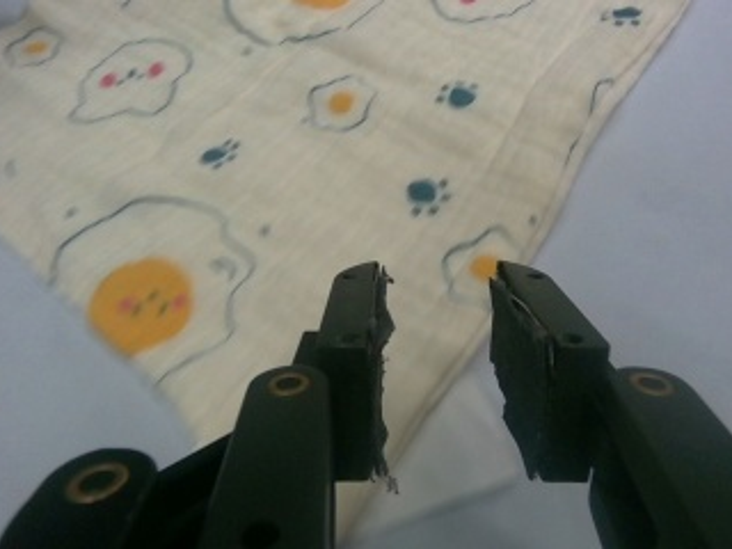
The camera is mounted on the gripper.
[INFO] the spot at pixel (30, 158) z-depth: 8.7 inches
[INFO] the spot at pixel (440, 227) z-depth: 6.6 inches
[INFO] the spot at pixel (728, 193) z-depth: 6.1 inches
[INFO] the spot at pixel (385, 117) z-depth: 7.7 inches
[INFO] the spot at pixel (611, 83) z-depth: 7.2 inches
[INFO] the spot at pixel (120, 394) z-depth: 6.4 inches
